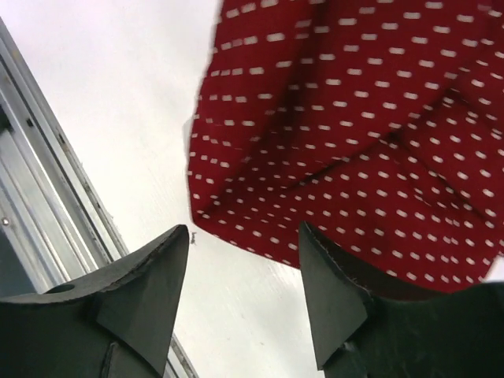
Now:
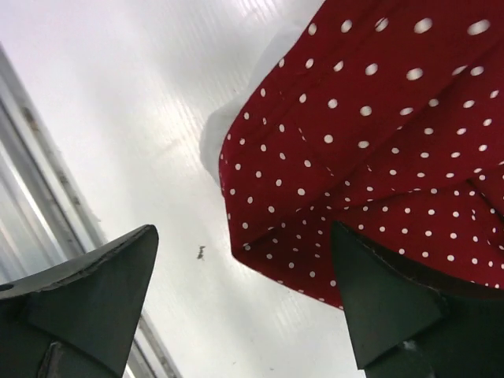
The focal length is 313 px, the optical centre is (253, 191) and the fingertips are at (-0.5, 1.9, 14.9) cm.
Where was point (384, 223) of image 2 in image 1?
[330, 190]
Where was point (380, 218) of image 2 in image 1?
[326, 186]
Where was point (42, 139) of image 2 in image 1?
[71, 158]
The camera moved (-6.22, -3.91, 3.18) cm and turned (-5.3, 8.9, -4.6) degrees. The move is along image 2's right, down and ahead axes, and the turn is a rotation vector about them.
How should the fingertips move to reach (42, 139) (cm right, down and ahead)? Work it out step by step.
Match in image 1: (71, 158)
Lens distortion: small
Corrected for the turn = (71, 158) rotated by (5.3, -8.9, 4.6) degrees = (0, 104)
Shift in x = 0 − 42 = -42 px
Pixels from centre = 0 − 253 = -253 px
Depth = (focal length × move right − pixels from centre × move ahead) ÷ shift = (313 × (-6.22) − (-253) × 3.18) ÷ (-42) = (-1946.86 − (-804.54)) ÷ (-42) = -1142.32 ÷ (-42) = 27.2 cm
Right of the camera ≈ -18.7 cm
Down from the camera ≈ -4.5 cm
Offset = (right, down, depth) − fingertips = (-18.7, -4.5, 27.2) − (-0.5, 1.9, 14.9) = (-18.2, -6.4, 12.3) cm
Is that point where the fingertips would close? no
